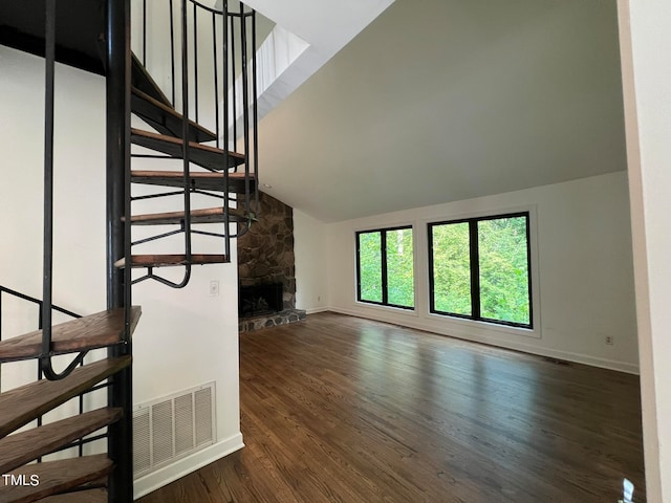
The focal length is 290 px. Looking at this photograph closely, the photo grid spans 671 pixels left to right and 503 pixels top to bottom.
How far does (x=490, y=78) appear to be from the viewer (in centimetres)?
250

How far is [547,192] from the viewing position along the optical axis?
3.71 m

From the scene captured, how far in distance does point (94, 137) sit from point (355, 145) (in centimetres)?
297

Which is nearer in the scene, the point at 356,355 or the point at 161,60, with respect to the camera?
the point at 161,60

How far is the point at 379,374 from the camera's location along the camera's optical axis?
3.31m

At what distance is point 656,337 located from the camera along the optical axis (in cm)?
46

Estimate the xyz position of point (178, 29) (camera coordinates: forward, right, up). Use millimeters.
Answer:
(2053, -1119, 1583)

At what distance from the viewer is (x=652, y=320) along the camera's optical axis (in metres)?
0.46

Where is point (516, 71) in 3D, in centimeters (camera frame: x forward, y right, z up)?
(240, 151, 150)

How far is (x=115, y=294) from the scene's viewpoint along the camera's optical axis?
1.35 m

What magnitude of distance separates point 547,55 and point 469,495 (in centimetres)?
310

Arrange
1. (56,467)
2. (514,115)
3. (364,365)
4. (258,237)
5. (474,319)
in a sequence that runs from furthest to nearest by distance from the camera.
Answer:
(258,237)
(474,319)
(364,365)
(514,115)
(56,467)

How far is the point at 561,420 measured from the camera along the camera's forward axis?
7.64ft

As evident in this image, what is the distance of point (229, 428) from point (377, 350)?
2.50 metres

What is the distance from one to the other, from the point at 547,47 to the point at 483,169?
163 cm

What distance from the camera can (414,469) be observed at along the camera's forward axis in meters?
1.85

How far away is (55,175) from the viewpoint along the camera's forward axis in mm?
1497

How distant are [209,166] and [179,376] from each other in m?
1.36

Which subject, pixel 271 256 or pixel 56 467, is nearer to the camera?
pixel 56 467

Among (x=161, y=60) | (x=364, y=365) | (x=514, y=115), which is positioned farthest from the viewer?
(x=364, y=365)

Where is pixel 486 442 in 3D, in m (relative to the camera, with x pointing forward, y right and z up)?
(2.09, 1.10, -1.39)

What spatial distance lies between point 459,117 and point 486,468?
9.91 feet

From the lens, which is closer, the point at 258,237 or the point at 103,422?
the point at 103,422
